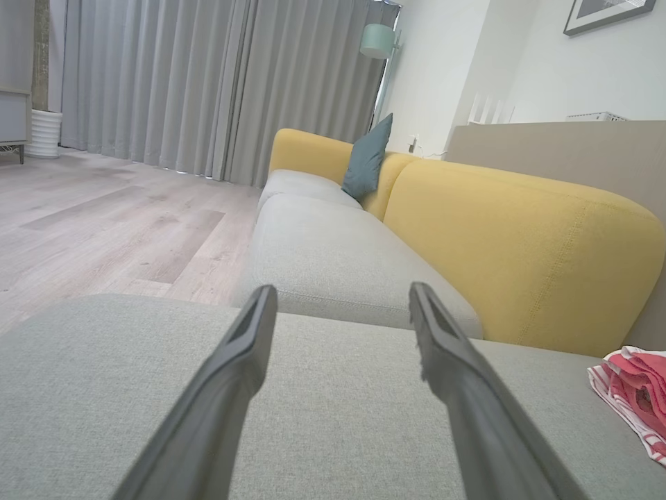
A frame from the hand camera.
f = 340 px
Comparing the point at (53, 55) with the point at (46, 238), the nearer to the camera is the point at (46, 238).
Measured from the camera, the point at (372, 79) is 359 cm away.
Comparing the point at (182, 239) with the point at (415, 78), the object at greater depth is the point at (415, 78).
The camera is separated from the point at (297, 212) by 124 cm.
